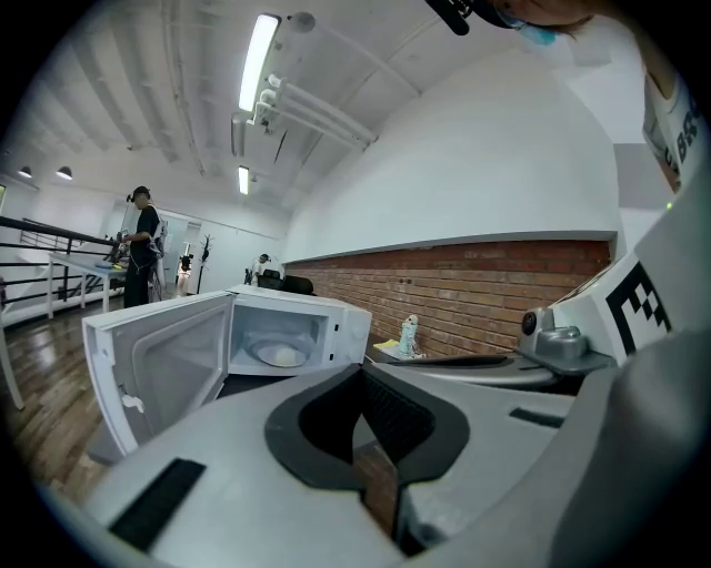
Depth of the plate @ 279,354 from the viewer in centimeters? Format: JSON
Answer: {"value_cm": 48.0}
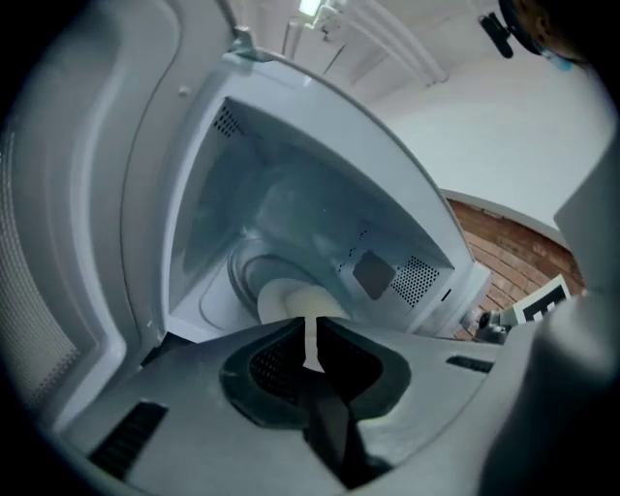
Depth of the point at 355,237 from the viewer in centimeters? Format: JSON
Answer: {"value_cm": 38.8}
